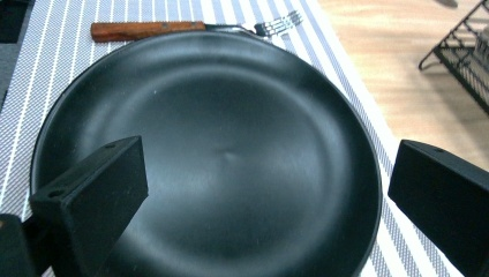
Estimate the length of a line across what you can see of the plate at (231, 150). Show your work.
Physical span ≈ 21.1 cm
Edge pixels: (34, 154), (375, 154)
Span in pixels = 375 − 34 = 341 px
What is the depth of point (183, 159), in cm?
17.1
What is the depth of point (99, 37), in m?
0.214
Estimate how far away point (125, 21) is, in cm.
23.7
